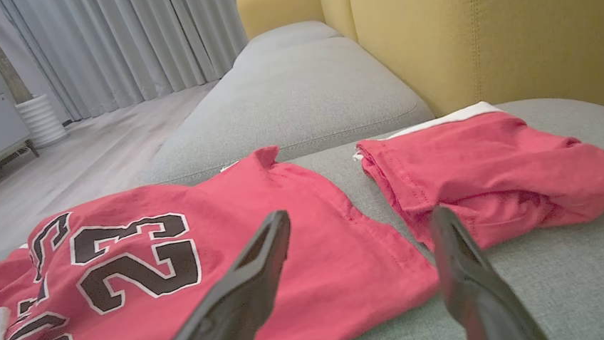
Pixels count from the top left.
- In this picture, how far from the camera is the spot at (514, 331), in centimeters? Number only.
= 6.1
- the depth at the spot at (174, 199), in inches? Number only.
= 12.8
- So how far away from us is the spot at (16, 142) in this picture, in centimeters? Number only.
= 265.2
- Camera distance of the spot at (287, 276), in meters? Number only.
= 0.219
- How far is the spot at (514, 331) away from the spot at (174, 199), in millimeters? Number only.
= 305
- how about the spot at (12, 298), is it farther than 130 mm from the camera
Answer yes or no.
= yes
